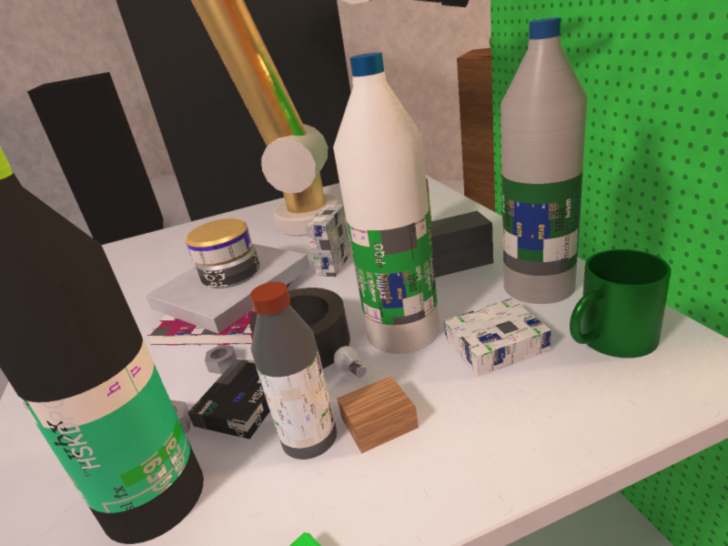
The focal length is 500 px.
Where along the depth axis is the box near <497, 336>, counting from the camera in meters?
roughly 0.526 m
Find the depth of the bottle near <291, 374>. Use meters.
roughly 0.411 m
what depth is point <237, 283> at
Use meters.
roughly 0.684 m
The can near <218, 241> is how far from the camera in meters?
roughly 0.657 m
